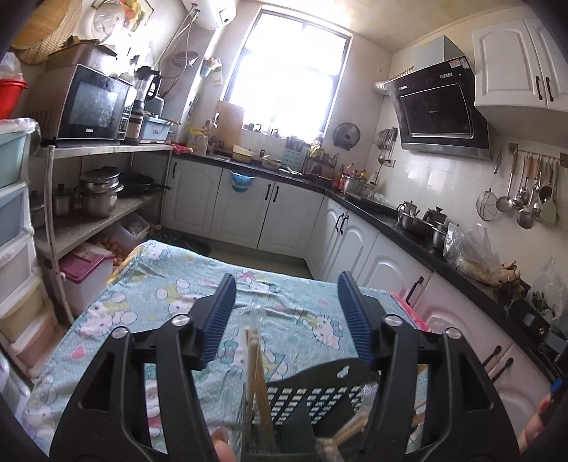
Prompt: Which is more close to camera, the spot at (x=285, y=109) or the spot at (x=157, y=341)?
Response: Should be the spot at (x=157, y=341).

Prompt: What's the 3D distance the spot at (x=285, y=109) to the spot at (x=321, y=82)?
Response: About 541 mm, straight-line.

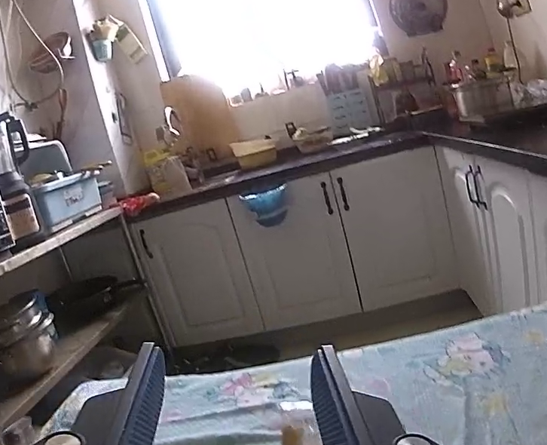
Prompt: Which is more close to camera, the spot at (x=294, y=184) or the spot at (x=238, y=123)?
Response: Should be the spot at (x=294, y=184).

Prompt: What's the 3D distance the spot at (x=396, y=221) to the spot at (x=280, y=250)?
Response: About 462 mm, straight-line.

